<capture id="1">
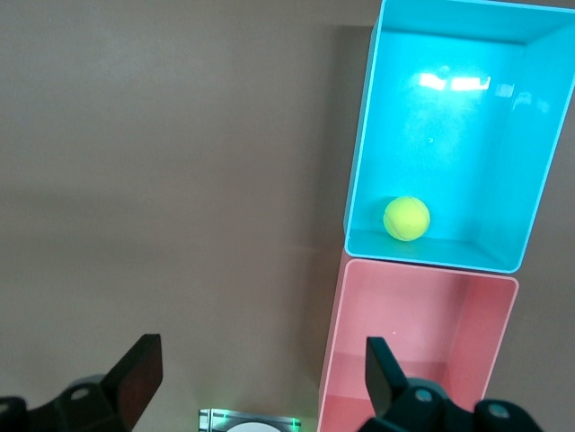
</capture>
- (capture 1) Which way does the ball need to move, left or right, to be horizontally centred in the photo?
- left
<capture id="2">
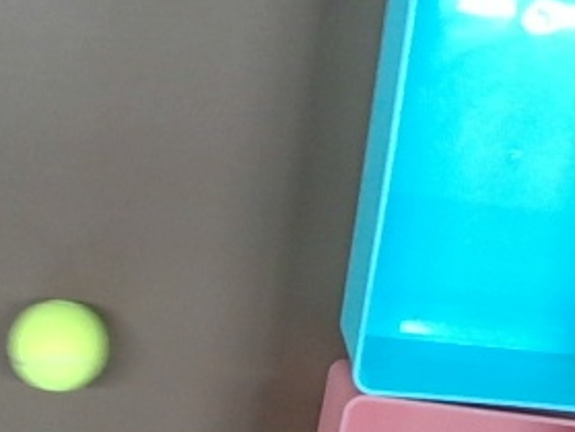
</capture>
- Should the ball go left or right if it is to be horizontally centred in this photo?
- right
